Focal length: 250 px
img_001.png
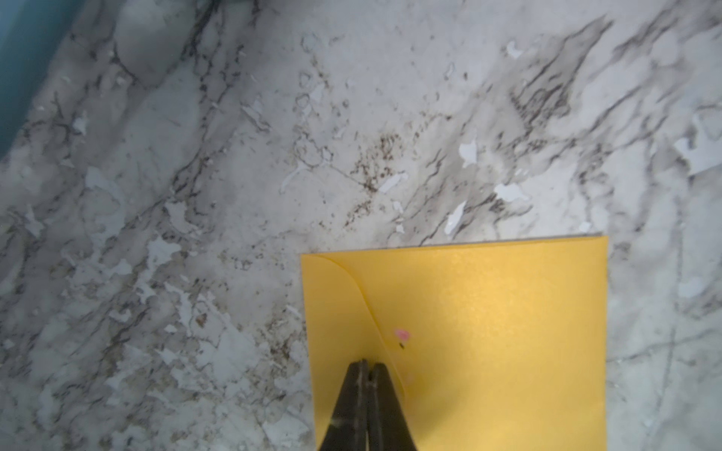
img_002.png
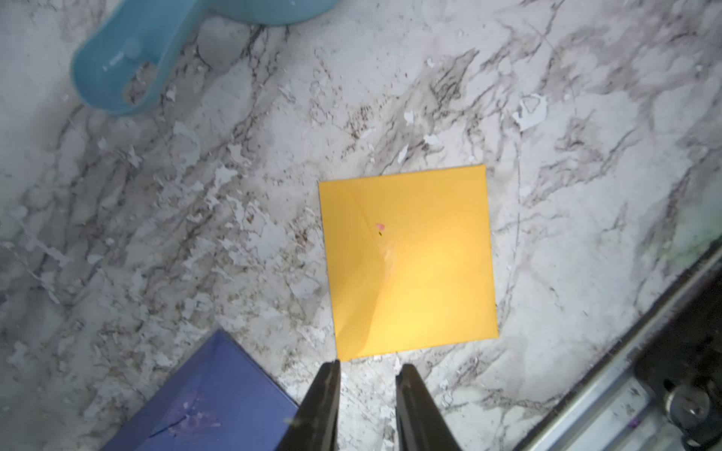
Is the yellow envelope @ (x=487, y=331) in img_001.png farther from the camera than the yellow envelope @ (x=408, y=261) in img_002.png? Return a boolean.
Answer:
false
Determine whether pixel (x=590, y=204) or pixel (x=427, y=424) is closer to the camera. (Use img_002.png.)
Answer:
pixel (x=427, y=424)
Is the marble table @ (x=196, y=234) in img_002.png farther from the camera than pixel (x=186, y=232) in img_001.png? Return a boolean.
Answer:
true
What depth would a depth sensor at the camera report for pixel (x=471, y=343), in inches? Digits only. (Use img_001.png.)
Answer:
3.5
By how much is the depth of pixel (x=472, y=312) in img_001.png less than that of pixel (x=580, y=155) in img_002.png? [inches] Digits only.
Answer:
3.2
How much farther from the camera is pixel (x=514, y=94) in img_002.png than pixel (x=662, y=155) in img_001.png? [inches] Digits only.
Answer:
3.3
